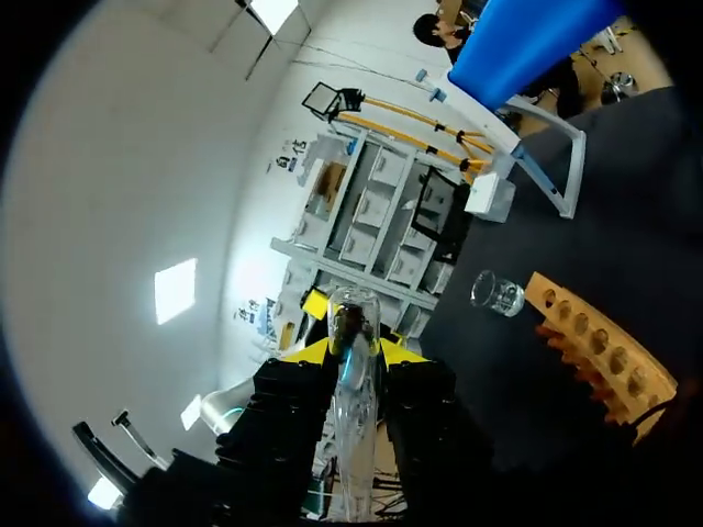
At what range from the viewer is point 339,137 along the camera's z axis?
2150mm

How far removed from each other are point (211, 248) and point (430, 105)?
2.85m

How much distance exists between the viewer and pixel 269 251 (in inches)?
99.36

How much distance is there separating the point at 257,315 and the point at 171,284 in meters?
1.25

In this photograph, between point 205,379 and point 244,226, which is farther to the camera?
point 205,379

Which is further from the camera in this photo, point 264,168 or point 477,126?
point 264,168

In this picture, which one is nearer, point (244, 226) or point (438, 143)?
point (438, 143)

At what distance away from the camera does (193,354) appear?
2413 mm

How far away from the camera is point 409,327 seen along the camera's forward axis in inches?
81.97

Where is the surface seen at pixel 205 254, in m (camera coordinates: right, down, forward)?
(-1.687, -0.033, 2.217)

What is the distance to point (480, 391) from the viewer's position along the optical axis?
12.77 inches

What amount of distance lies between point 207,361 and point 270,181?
2.86m

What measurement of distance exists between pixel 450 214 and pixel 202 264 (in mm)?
2536

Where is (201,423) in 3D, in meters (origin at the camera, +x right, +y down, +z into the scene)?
(-2.478, 2.667, 2.352)

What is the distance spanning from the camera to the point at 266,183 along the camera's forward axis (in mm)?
2349

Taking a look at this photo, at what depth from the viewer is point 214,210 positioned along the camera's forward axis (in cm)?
210.7

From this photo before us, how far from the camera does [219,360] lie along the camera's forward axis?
3.08m
